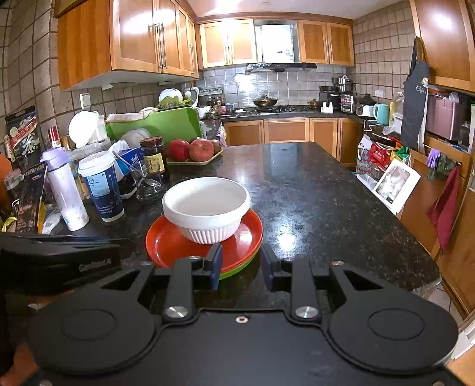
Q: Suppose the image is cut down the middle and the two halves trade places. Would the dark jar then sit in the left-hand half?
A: No.
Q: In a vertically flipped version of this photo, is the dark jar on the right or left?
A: Left.
